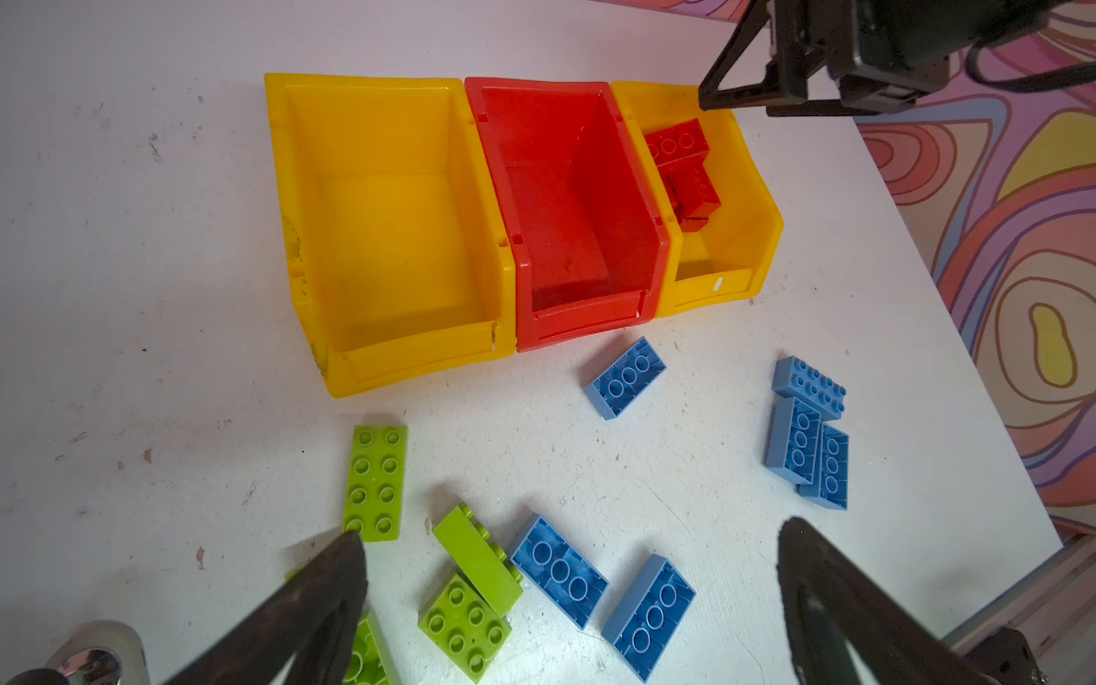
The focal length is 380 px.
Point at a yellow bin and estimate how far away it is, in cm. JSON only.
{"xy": [397, 248], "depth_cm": 30.0}
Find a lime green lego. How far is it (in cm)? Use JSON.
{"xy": [462, 624], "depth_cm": 22.9}
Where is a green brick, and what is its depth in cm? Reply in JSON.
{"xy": [378, 448], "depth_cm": 24.3}
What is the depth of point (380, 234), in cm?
29.9
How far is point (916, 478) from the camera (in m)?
0.396
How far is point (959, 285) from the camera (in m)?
0.533
